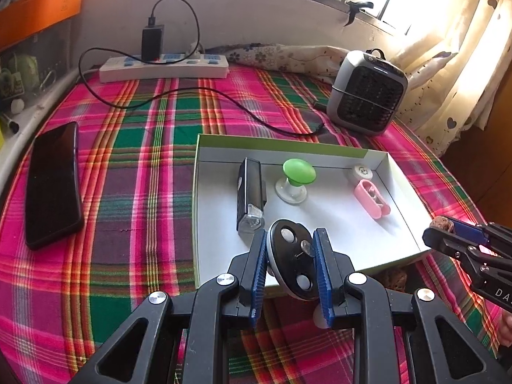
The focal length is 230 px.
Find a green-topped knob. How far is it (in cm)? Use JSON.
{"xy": [299, 172], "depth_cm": 21.1}
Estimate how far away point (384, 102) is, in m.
0.333
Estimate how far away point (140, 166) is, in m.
0.196
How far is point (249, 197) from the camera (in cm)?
17.9
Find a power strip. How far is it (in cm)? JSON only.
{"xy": [208, 66], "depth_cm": 35.8}
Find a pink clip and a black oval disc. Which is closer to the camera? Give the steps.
Pink clip: pixel (366, 192), depth ~ 24.3 cm
Black oval disc: pixel (290, 264), depth ~ 10.2 cm
Compare the depths: 10.2 < 24.3
Answer: black oval disc
